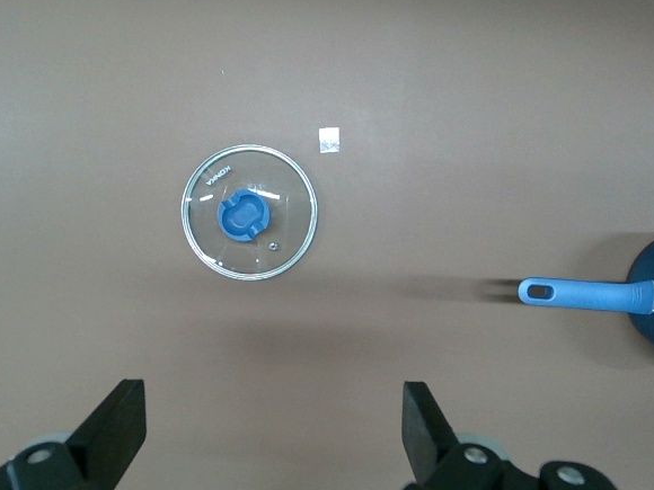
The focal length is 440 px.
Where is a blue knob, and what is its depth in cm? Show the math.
Position in the image: (244, 214)
Edge pixels: (223, 231), (263, 199)
Size in pixels = √((263 − 223)² + (231 − 199)²) = 51 px
Real size ≈ 6.1 cm
Distance from the camera = focal length × real size / size in pixels = 440 × 6.1 / 51 = 52.6 cm
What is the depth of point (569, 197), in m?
0.54
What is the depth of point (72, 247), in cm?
57.2
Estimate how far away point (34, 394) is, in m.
0.59
